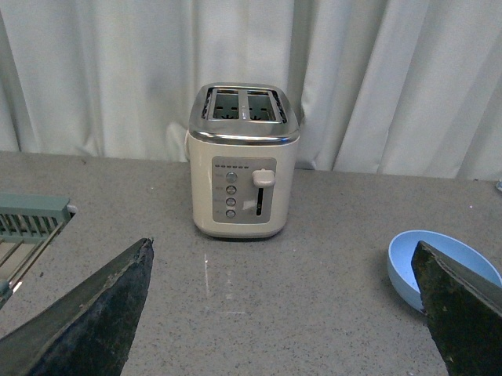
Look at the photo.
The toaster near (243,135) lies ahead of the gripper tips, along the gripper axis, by 29.8 centimetres.
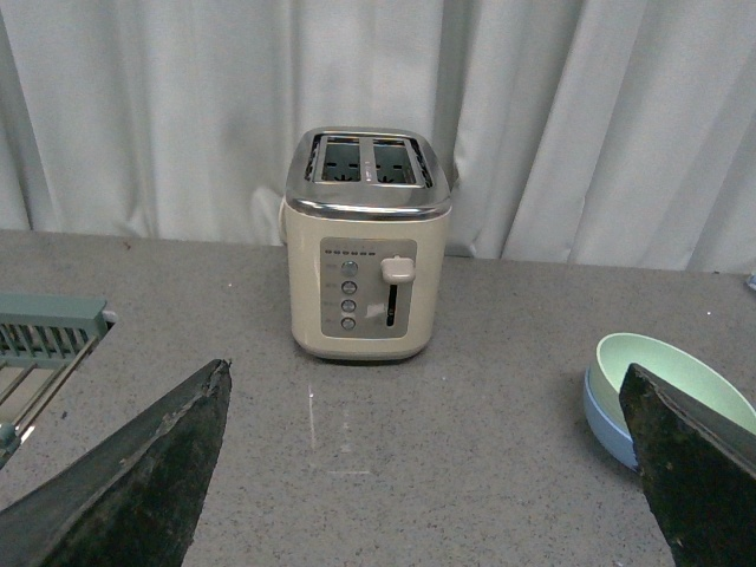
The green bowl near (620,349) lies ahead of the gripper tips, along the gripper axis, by 27.1 centimetres.
